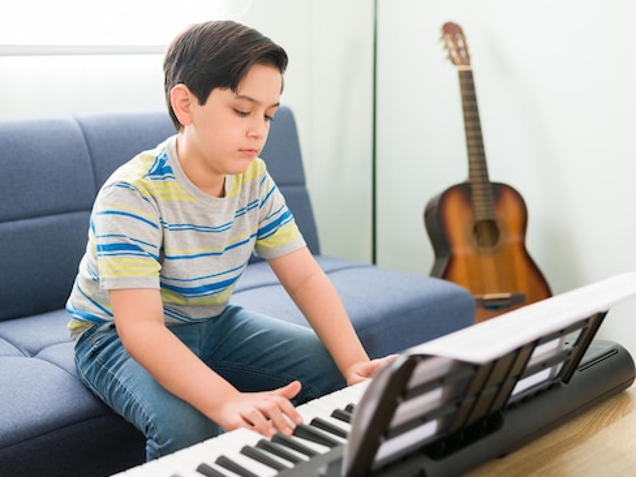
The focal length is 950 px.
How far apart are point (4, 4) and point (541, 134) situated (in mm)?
1603

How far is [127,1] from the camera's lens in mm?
2628

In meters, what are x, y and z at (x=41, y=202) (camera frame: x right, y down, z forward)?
(-0.65, -0.08, 2.21)

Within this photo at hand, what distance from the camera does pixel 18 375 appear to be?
174 centimetres

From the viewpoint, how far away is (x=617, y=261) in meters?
2.81

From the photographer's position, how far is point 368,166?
3.45m

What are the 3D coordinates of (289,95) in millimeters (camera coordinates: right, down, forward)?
(-93, -472, 3140)

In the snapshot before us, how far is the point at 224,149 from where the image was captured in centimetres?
158

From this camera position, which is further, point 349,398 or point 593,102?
point 593,102

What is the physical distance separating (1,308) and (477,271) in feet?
4.48

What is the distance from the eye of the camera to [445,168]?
127 inches

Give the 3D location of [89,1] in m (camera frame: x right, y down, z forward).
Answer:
(-0.62, -0.64, 2.55)

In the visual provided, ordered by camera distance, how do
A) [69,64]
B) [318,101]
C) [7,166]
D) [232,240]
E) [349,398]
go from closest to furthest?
[349,398], [232,240], [7,166], [69,64], [318,101]

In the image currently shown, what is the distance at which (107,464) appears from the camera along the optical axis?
5.54ft

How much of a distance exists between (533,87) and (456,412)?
2.05 meters

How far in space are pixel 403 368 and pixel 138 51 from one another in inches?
77.0

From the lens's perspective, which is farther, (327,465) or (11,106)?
(11,106)

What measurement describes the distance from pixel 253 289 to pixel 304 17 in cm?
115

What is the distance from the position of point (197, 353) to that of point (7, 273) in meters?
0.65

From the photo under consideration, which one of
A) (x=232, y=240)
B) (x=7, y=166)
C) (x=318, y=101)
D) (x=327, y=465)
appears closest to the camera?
(x=327, y=465)

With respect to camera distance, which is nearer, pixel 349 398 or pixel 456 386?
pixel 456 386

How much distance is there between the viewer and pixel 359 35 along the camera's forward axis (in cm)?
331

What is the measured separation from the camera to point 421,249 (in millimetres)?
3336
